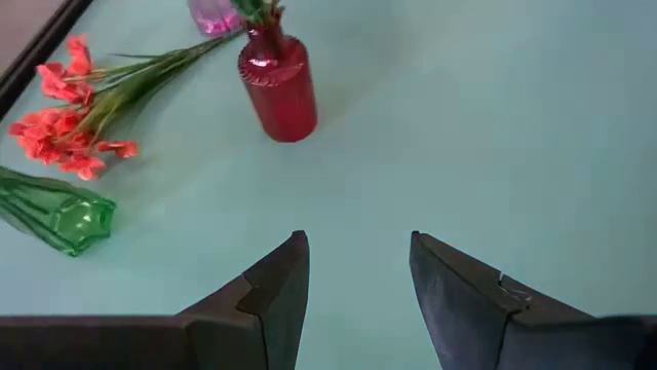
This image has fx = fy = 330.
- If you measured from the camera, would point (172, 147) or the red vase at pixel (277, 87) be closer?
- The red vase at pixel (277, 87)
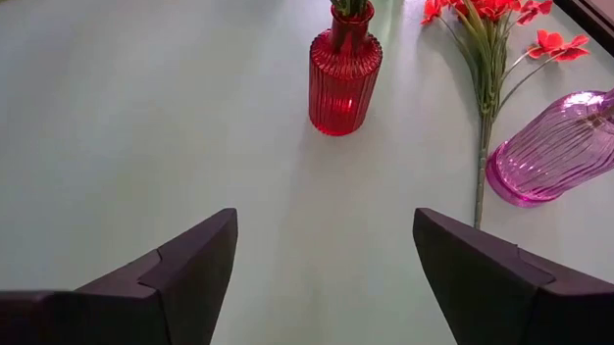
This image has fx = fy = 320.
- If you measured from the camera, would point (210, 247) or point (163, 221) be closer?
- Point (210, 247)
